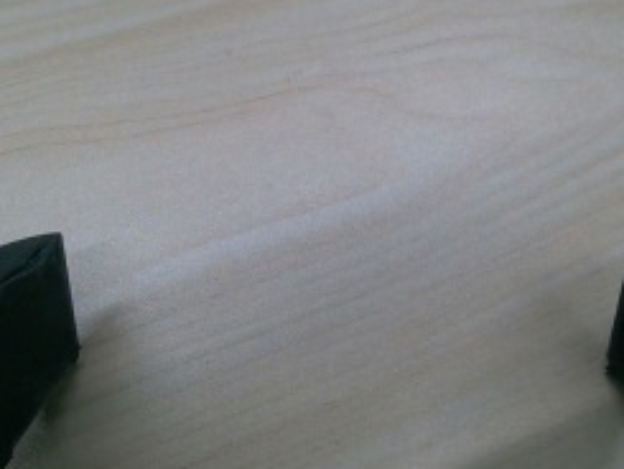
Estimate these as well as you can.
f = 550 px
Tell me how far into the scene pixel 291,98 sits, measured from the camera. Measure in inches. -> 4.9in
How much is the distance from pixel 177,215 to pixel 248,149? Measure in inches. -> 0.8in
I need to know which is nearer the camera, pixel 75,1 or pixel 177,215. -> pixel 177,215
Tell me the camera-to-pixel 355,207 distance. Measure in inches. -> 4.4in
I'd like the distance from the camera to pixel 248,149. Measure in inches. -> 4.6in
